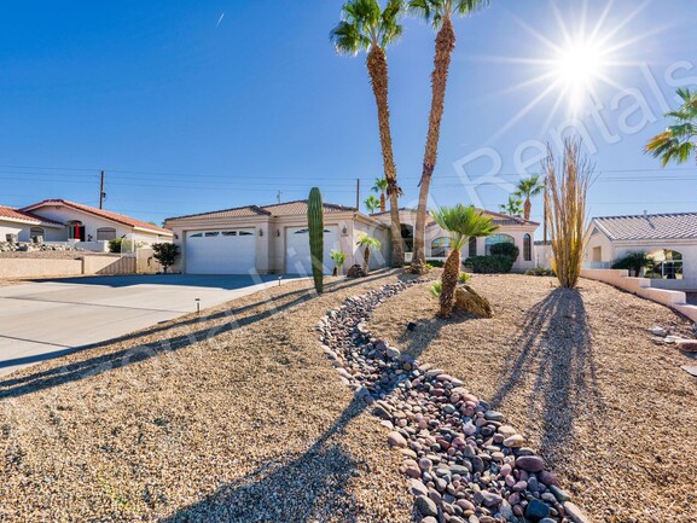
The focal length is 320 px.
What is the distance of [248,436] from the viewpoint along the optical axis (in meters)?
2.79

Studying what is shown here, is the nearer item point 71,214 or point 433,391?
point 433,391

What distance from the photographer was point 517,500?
2.42 meters

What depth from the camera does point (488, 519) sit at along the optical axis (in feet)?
7.38

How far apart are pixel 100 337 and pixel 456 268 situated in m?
6.33

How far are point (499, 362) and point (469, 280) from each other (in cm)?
518

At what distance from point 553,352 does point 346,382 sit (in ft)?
10.2

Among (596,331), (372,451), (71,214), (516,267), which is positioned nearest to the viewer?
(372,451)

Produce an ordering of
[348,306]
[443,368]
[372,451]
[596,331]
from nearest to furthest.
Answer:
[372,451], [443,368], [596,331], [348,306]

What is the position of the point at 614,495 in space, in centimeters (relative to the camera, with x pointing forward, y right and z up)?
(236, 200, -176)

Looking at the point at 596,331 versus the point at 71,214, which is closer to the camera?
the point at 596,331

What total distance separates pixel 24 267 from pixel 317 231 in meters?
16.5

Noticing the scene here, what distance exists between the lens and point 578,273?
28.1 feet

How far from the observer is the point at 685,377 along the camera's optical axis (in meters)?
3.99

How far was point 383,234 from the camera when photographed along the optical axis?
67.5ft

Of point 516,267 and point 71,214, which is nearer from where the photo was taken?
point 516,267

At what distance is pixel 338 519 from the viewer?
2055 millimetres

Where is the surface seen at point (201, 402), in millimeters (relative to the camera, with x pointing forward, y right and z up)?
(3311, -1515, -1458)

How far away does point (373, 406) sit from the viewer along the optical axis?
136 inches

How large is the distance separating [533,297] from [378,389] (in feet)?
17.1

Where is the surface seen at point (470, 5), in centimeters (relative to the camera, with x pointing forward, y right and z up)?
(1243, 481, 1005)

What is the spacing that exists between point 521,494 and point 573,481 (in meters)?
0.44

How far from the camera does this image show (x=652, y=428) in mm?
3020
